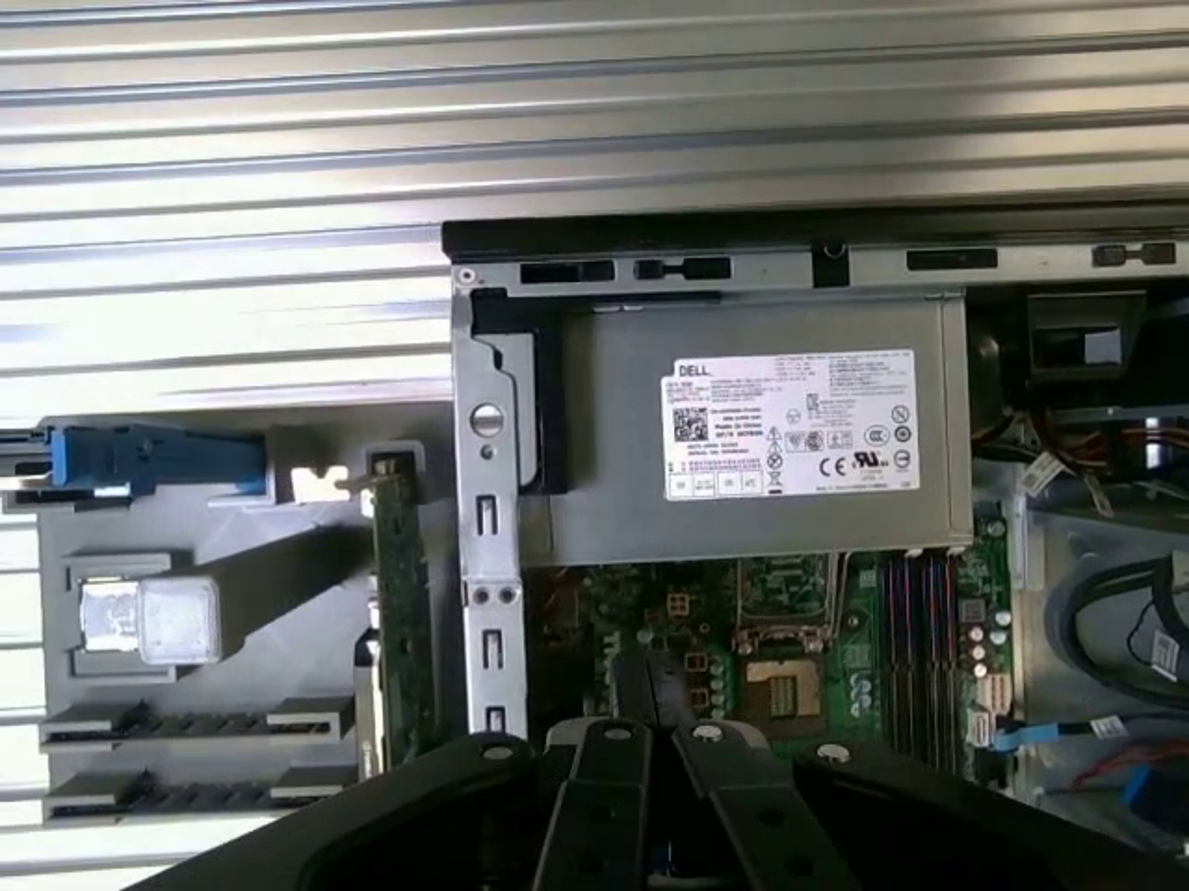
How much jaw opening does the power supply at <744, 446> require? Use a full sentence. Answer: The estimated width of the power supply at <744, 446> is 77 millimeters.
Looking at this photo, what's the depth of the motherboard at <706, 624>? Use a full sentence. Answer: Along the camera's viewing axis, the motherboard at <706, 624> is 363 millimeters out.
What's the range from the camera to the holder at <186, 726>? Use a full sentence. Answer: The holder at <186, 726> lies at roughly 362 millimeters from the camera.
How long does the power supply at <744, 446> measure from end to end? Use a full sentence. Answer: A ruler laid along the power supply at <744, 446> would read about 122 millimeters.
Need the farther of the power supply at <744, 446> and the ram at <398, 602> from the camera. Use a full sentence. Answer: Given the power supply at <744, 446> and the ram at <398, 602>, the farther one from the lens is the ram.
